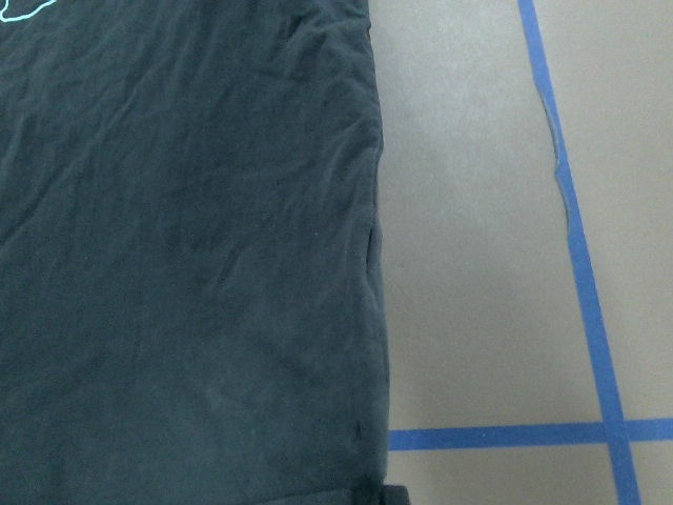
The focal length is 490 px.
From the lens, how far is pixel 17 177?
0.34 m

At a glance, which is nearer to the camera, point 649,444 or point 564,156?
point 649,444

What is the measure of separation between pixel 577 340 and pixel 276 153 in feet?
0.67

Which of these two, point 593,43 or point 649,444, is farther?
point 593,43

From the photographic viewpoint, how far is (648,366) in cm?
24.1

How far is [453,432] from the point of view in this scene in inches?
9.59

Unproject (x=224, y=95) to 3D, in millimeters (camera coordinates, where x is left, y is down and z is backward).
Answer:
(78, -107, -334)

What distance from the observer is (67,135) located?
1.122ft

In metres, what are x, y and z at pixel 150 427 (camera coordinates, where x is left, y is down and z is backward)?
(0.102, 0.096, -0.265)

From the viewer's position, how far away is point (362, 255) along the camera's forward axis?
26.3 cm

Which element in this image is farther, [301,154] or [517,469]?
[301,154]

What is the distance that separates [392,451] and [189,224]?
0.583ft

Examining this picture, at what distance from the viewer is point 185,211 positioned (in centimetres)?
30.7

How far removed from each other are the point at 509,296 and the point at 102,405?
0.767ft

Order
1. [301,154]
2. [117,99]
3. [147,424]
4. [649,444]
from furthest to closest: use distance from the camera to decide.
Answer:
[117,99], [301,154], [147,424], [649,444]

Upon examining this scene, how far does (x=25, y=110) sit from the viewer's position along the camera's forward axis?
35.5 cm

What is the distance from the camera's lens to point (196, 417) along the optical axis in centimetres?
26.3

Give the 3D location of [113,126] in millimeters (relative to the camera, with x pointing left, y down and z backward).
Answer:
(157, -87, -339)

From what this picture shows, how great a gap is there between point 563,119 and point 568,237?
0.08m

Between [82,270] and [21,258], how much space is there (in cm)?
4.7

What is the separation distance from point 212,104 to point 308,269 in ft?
0.46

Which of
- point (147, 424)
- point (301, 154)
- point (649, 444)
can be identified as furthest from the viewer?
point (301, 154)

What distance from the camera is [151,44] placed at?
360 millimetres
